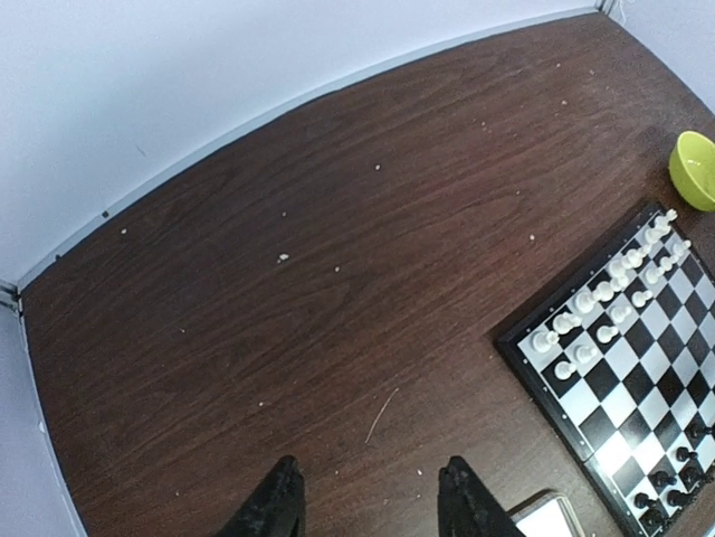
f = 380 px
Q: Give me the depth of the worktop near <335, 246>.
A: 367 mm
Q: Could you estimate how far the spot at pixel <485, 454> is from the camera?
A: 296 mm
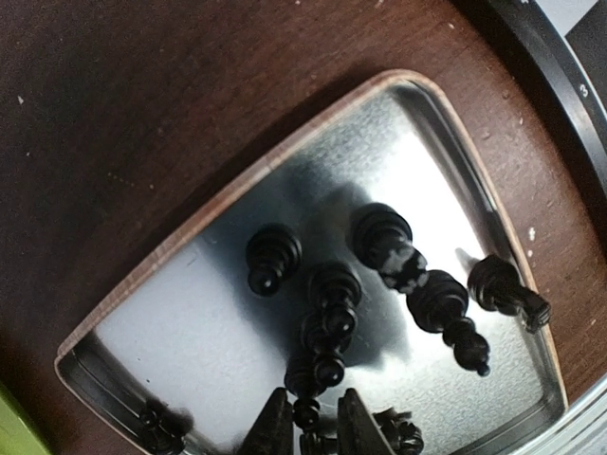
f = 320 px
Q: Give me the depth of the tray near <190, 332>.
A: 103 mm
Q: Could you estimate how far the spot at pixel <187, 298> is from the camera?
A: 99 mm
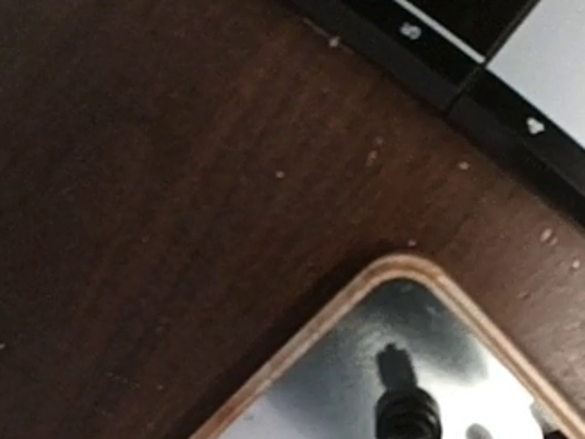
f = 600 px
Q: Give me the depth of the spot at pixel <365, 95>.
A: 142 mm
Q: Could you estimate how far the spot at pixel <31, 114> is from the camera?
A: 166 mm
